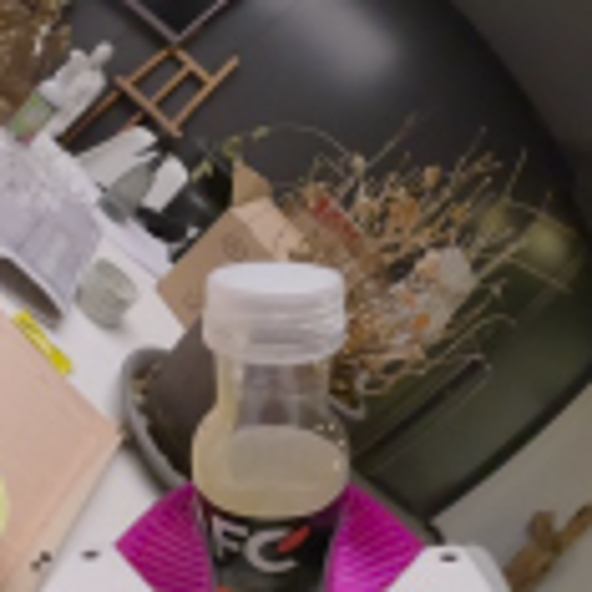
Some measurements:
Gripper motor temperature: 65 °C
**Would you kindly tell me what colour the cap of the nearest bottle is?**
The cap of the nearest bottle is white.

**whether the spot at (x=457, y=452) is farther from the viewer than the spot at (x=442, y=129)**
Yep.

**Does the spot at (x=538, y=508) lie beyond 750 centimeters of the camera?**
Nope.

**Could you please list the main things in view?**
Bottles, dried flowers, cardboard box, papers, small wooden rack

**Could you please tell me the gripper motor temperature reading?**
65 °C

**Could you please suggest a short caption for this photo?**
Gripper holding a bottle near dried flowers

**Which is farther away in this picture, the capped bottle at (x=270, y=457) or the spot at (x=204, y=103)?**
The spot at (x=204, y=103).

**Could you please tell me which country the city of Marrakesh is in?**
Morocco

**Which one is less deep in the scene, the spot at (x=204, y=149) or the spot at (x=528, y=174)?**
The spot at (x=204, y=149).

